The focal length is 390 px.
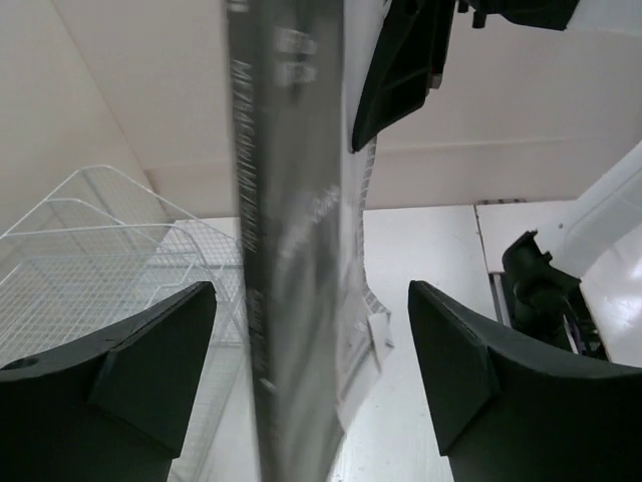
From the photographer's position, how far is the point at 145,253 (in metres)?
0.843

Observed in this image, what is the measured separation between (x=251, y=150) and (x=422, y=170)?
2.368ft

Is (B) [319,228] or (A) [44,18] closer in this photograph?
(B) [319,228]

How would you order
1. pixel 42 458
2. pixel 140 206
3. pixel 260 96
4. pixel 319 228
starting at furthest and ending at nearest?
1. pixel 140 206
2. pixel 319 228
3. pixel 260 96
4. pixel 42 458

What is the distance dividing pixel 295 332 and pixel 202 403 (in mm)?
502

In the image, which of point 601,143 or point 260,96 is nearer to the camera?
point 260,96

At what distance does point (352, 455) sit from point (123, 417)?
46.6cm

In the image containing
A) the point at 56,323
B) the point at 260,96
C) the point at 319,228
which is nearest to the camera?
the point at 260,96

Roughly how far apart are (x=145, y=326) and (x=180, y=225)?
90.6 cm

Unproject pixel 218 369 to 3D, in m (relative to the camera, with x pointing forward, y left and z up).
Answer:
(0.619, 0.168, -0.193)

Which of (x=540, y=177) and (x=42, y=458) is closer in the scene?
(x=42, y=458)

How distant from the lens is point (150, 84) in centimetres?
75.4

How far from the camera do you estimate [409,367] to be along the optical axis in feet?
1.843

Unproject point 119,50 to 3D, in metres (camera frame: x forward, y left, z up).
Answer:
(0.717, 0.377, 0.361)

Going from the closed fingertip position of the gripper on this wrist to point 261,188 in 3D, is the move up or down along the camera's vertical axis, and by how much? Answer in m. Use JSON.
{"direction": "up", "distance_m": 0.033}

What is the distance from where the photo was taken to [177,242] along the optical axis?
2.938 feet

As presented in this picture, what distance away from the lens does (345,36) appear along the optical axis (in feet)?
0.560

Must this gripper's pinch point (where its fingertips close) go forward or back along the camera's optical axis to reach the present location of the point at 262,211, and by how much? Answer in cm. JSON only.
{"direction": "back", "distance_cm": 3.6}

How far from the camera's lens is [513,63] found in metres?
0.635

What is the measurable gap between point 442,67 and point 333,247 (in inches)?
6.05

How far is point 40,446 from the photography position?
0.063 meters

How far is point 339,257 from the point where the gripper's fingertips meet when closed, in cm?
5.7

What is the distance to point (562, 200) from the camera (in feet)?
2.544

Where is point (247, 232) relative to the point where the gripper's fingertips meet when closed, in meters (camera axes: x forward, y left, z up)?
(-0.033, 0.017, 0.020)

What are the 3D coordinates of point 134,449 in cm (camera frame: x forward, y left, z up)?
(8.9, 4.4, -4.7)

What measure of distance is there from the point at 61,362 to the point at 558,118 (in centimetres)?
80.0

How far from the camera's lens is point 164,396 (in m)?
0.105
